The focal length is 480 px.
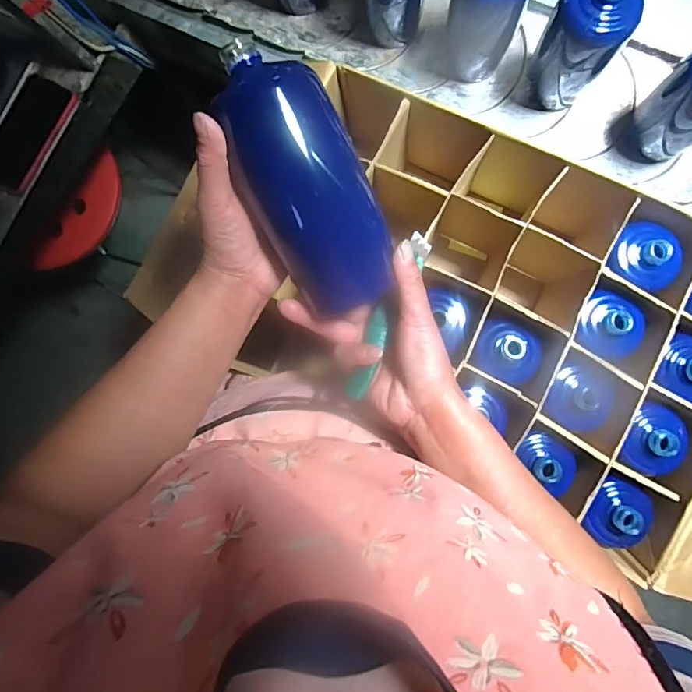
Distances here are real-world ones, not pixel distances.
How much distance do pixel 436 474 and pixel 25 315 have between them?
1.55 meters

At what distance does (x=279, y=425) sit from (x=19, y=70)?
692mm

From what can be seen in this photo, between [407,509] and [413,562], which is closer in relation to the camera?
[413,562]

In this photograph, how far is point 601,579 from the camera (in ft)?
1.07

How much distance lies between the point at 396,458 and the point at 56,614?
0.618 ft

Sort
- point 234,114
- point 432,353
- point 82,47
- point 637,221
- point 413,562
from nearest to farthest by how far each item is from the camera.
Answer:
point 413,562, point 234,114, point 432,353, point 637,221, point 82,47

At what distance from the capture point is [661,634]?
0.30 metres

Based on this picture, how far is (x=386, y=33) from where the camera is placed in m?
0.60

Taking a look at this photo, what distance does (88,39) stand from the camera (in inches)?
25.13

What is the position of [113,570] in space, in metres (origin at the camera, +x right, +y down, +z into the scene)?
(-0.085, 0.082, 0.189)

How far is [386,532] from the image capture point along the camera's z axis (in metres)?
0.24

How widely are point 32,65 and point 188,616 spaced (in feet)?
2.64

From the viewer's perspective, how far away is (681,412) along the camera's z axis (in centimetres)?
52.2

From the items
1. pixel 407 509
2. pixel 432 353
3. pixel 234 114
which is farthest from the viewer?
pixel 432 353

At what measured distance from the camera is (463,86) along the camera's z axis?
0.60 meters

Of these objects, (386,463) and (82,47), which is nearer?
(386,463)

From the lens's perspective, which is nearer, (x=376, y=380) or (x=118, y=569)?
(x=118, y=569)

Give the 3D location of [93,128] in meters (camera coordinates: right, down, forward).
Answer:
(-0.380, -0.331, 0.718)

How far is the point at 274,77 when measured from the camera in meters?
0.30

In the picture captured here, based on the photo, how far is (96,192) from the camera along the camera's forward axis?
93.1 cm

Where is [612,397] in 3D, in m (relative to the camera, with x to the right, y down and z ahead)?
(0.285, 0.053, 0.503)

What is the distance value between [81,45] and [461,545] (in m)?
0.76

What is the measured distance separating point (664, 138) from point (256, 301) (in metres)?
0.53
